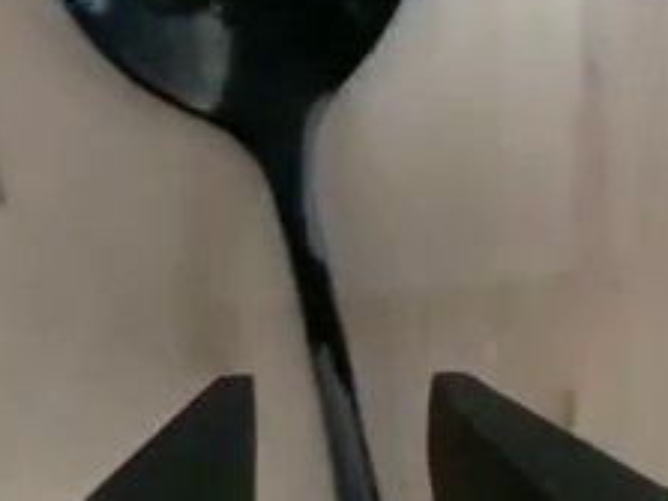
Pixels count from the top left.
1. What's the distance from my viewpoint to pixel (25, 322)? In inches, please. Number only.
4.6
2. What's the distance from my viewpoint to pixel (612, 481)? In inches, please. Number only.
3.2
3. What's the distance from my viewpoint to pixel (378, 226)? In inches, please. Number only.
4.7
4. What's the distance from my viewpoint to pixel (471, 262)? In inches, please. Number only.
4.9
